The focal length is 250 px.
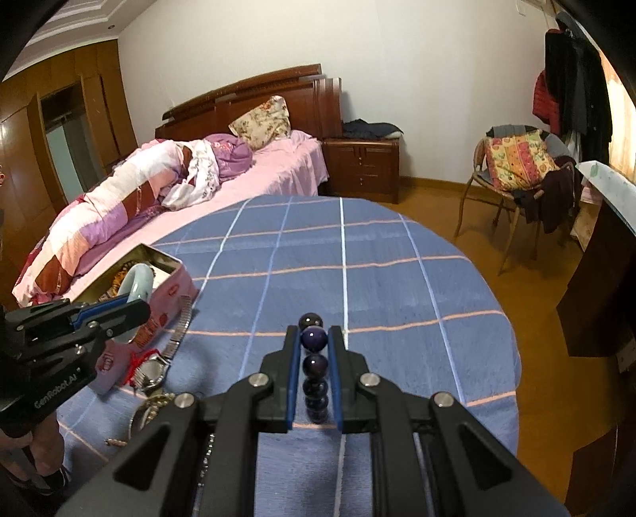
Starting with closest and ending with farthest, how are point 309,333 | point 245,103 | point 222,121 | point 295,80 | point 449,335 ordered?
point 309,333, point 449,335, point 295,80, point 245,103, point 222,121

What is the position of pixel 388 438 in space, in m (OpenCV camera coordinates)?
(0.019, 0.041, 0.048)

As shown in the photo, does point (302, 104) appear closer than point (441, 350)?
No

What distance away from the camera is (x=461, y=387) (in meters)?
0.148

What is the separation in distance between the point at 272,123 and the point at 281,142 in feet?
0.617

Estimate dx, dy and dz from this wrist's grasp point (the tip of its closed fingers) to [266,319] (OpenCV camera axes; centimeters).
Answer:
(-4.5, 1.2, 11.6)

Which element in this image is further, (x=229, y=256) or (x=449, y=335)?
(x=229, y=256)

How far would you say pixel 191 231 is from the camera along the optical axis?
15.82 inches

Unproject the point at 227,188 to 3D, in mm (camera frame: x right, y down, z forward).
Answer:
(-378, -386, 1035)

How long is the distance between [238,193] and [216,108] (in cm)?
141.4

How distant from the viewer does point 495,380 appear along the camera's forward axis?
5.59 inches

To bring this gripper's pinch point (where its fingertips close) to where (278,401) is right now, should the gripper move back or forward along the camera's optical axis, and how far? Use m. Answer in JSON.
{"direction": "back", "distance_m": 0.060}

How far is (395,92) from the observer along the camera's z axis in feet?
4.558

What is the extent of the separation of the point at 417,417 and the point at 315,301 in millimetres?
196

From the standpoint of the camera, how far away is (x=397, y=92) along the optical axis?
1.383 m

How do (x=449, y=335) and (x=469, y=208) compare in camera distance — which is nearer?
(x=449, y=335)

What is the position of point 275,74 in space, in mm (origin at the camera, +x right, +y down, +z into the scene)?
(-264, -1528, 1425)

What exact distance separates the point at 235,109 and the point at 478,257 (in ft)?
6.722

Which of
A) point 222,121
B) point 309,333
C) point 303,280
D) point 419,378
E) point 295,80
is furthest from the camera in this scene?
point 222,121

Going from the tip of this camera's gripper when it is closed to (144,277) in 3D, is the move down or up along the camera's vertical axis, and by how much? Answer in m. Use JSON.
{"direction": "up", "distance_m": 0.033}

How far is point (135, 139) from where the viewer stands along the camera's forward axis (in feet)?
7.412

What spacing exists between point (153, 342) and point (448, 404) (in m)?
0.290

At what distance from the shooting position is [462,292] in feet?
0.726

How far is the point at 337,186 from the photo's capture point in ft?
5.477

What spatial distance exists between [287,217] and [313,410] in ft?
1.034

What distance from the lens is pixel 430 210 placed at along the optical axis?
1513mm

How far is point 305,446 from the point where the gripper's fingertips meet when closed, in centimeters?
9.1
